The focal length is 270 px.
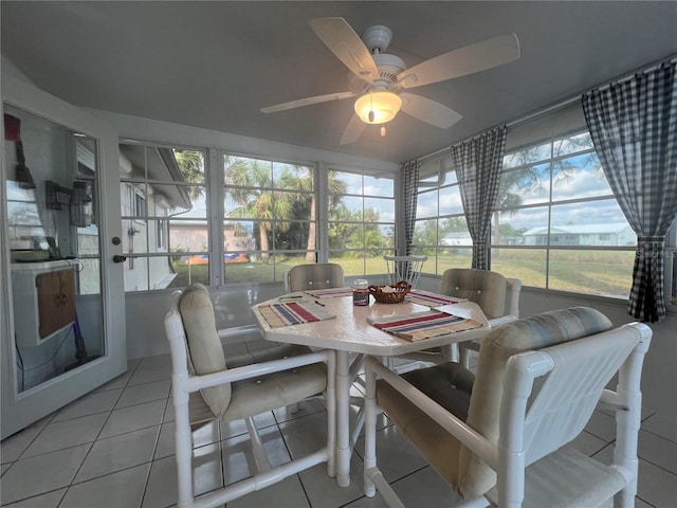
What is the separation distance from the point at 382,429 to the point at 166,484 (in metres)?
1.17

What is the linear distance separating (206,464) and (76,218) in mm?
2136

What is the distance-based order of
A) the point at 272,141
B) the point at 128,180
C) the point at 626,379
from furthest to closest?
the point at 272,141, the point at 128,180, the point at 626,379

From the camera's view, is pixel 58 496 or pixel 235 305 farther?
pixel 235 305

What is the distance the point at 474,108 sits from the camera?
247cm

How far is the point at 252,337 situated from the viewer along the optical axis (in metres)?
3.27

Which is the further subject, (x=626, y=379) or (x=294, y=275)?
(x=294, y=275)

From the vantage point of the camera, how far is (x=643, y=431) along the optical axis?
5.55ft

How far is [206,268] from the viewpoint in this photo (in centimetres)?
303

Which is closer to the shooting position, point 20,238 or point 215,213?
point 20,238

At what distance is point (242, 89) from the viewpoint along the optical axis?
2.17 meters

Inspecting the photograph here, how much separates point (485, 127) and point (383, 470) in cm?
310

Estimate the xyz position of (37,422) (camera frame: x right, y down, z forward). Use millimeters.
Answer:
(-1943, 1089, 1773)

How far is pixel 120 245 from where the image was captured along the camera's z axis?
238 centimetres

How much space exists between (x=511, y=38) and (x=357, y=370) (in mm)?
1623

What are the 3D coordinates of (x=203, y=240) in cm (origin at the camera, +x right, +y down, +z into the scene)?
(-147, -14, 299)

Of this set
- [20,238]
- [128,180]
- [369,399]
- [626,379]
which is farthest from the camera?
[128,180]

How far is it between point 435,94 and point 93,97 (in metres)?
2.82

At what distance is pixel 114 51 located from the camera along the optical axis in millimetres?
1737

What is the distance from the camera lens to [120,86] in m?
2.12

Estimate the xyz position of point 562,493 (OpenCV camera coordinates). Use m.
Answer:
(0.60, 0.64, 0.74)

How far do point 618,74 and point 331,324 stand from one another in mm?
2654

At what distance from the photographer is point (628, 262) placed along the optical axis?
6.88 ft
